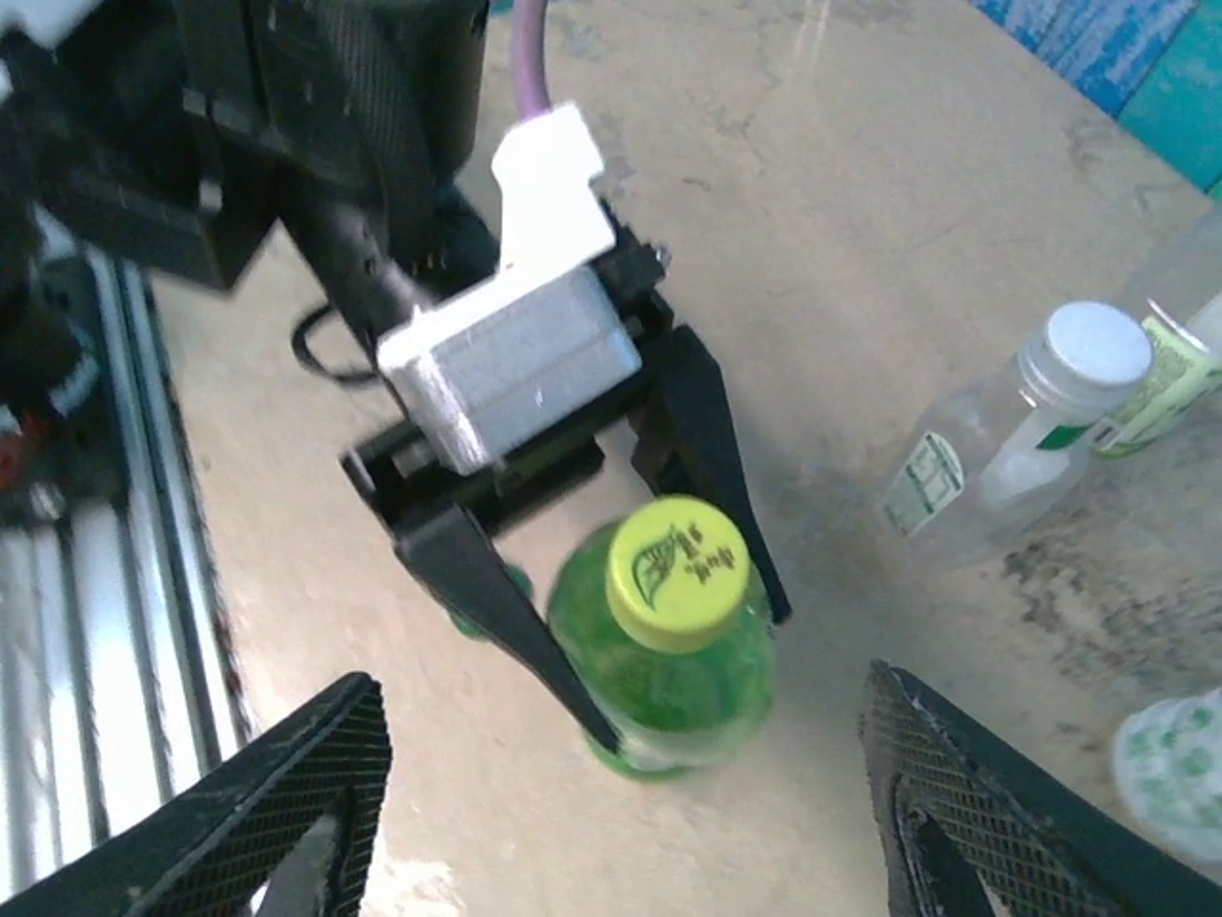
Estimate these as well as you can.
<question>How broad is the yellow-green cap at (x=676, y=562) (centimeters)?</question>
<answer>The yellow-green cap at (x=676, y=562): about 2.9 centimeters.</answer>
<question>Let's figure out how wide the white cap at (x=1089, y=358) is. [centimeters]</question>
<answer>Approximately 4.2 centimeters.</answer>
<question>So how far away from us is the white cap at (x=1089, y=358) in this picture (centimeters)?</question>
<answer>That's 26.3 centimeters.</answer>
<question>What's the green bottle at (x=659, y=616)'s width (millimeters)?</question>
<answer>I'd say 52 millimeters.</answer>
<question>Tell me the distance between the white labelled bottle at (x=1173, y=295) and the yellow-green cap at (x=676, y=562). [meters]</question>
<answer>Looks like 0.299 meters.</answer>
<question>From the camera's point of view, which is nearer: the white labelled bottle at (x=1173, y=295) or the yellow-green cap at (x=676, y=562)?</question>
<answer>The yellow-green cap sits closer.</answer>
